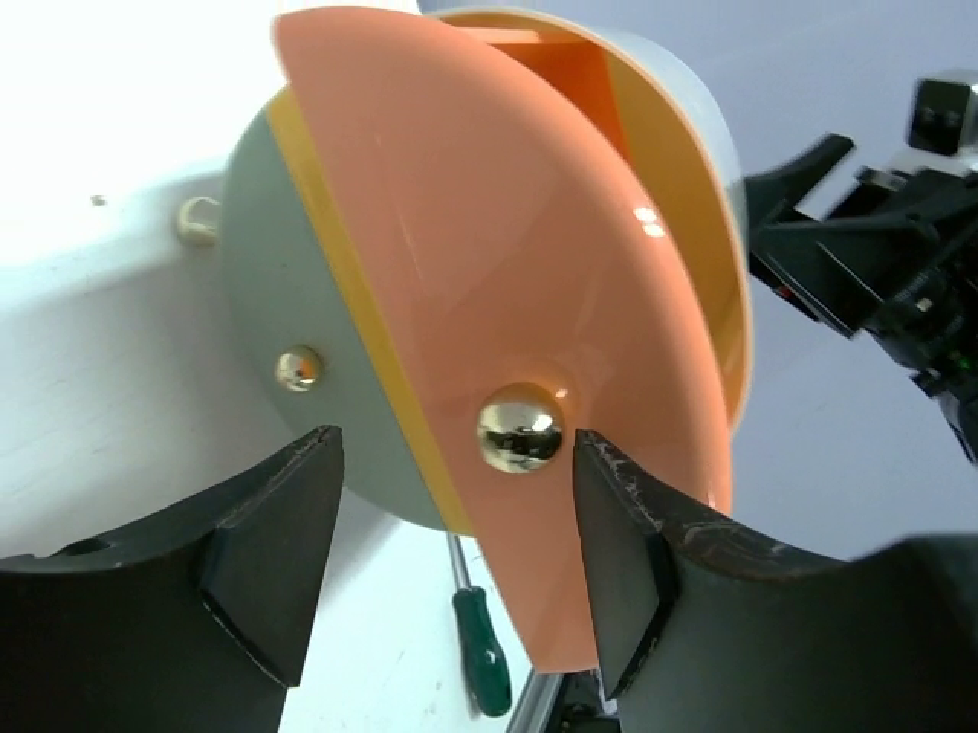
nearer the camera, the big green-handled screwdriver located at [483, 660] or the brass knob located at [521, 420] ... The brass knob.
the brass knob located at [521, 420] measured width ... 0.022m.
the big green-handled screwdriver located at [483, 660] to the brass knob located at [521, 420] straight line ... 0.376m.
